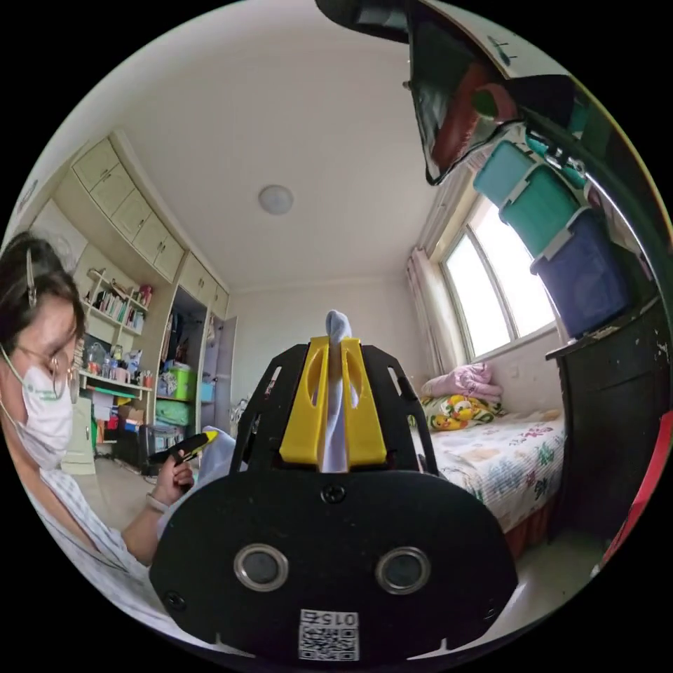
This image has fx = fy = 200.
- In terms of distance from the camera, by what margin does pixel <218, 353> exceed pixel <195, 337> (feet)?
- 2.1 feet.
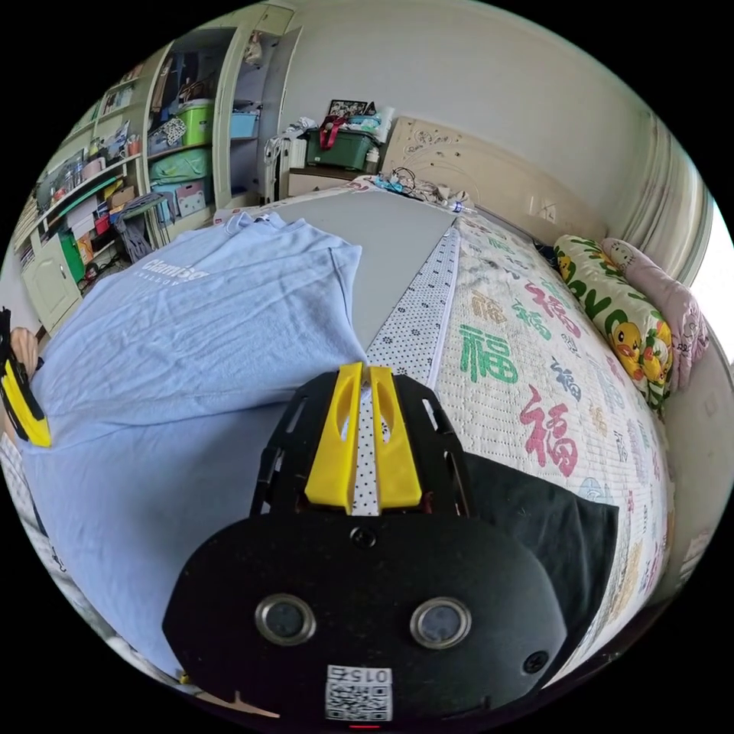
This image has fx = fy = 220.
- In terms of distance from the camera, by what margin does pixel <416, 313> exceed pixel <176, 401> (feet)?
- 0.6 feet.
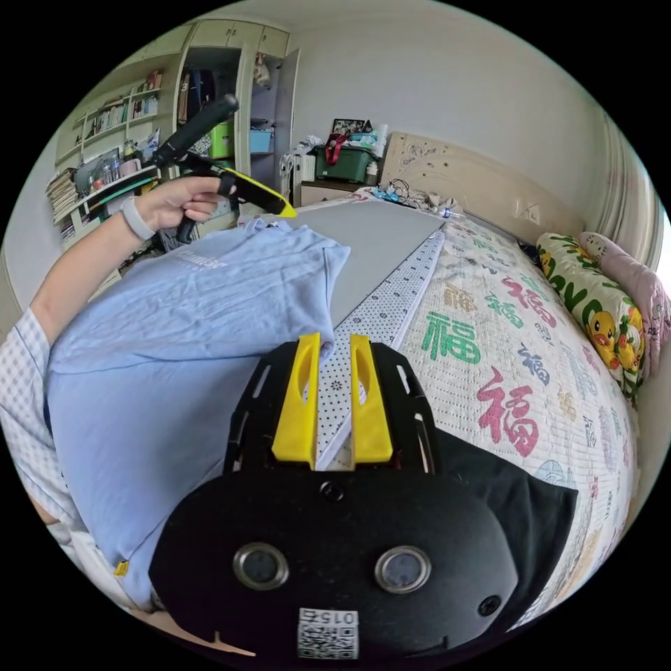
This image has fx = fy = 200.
- In terms of distance from the camera, by what margin does pixel <356, 295> exceed pixel <487, 444> (feet)?
- 0.7 feet.
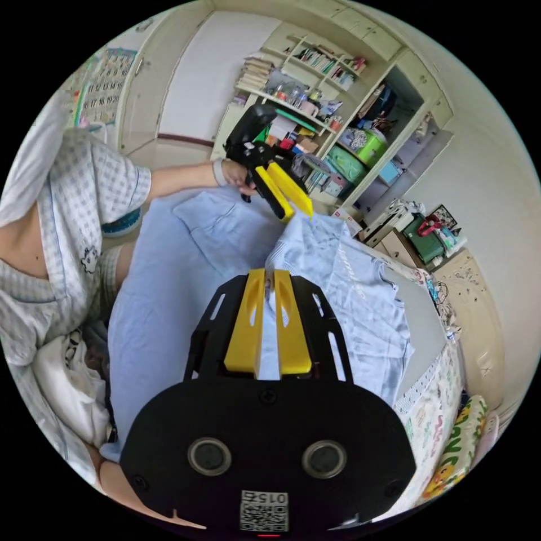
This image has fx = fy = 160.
- In terms of distance from the camera, by what margin does pixel <288, 148> exceed pixel <147, 234> (feet)?
- 6.7 feet.
